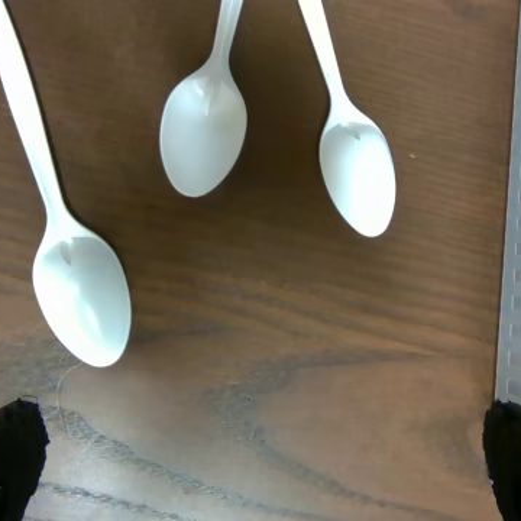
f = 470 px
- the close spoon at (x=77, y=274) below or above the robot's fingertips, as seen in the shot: above
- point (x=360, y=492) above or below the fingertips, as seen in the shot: below
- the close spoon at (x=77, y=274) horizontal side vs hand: left
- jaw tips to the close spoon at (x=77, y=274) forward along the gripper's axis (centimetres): 10
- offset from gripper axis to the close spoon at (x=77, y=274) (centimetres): 8 left; 2 down
